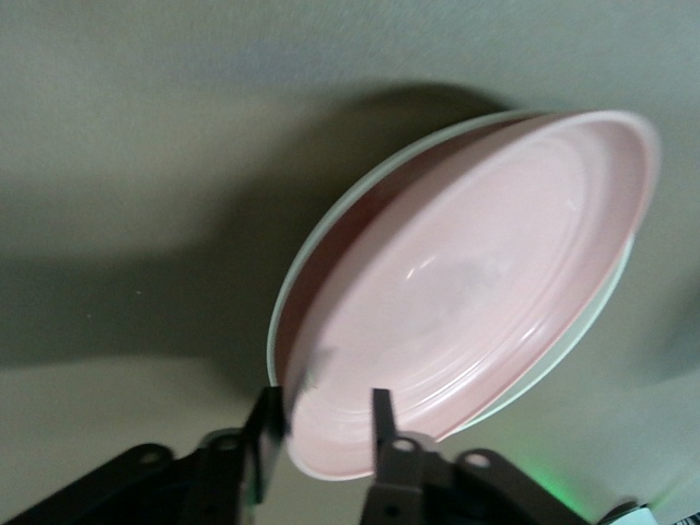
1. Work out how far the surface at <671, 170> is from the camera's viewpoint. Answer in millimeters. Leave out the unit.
235
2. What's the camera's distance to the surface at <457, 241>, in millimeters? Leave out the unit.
178
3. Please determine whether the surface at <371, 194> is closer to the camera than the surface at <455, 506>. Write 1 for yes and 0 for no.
0
